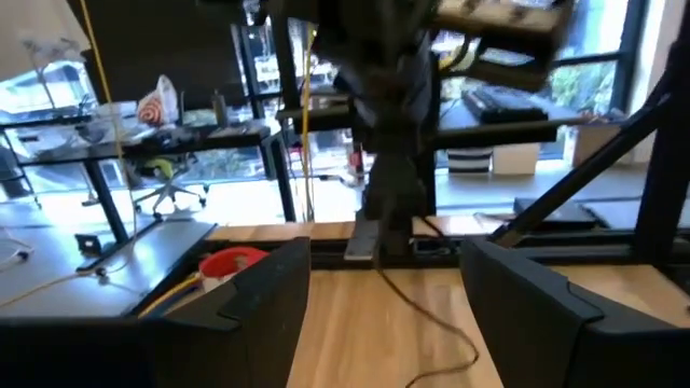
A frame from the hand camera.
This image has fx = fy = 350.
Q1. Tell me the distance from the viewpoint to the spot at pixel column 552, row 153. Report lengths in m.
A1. 2.95m

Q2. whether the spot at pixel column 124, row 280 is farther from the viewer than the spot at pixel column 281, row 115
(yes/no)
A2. yes

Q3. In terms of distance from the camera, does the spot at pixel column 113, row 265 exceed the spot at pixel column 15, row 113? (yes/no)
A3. no

